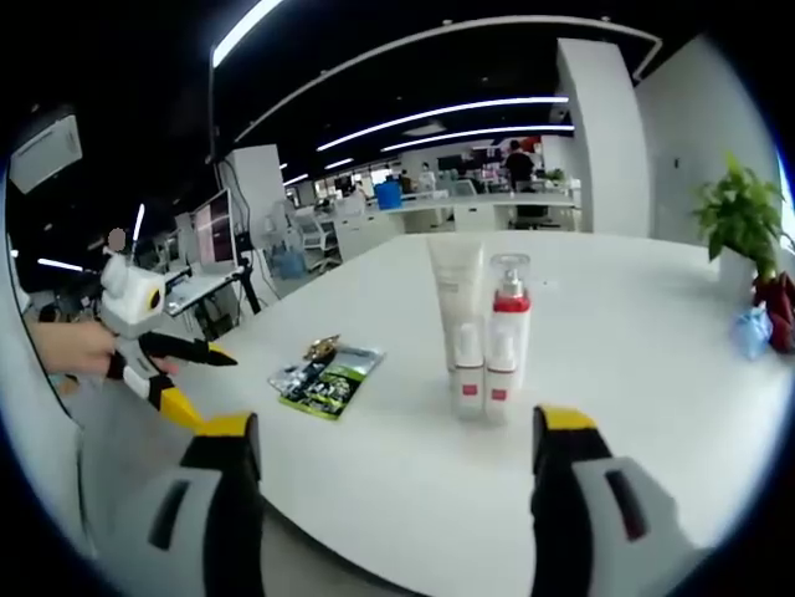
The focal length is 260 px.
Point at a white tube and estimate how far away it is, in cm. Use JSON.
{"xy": [456, 260], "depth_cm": 23.8}
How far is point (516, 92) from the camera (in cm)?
303.2
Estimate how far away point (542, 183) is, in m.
2.943
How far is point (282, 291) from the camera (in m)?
3.134
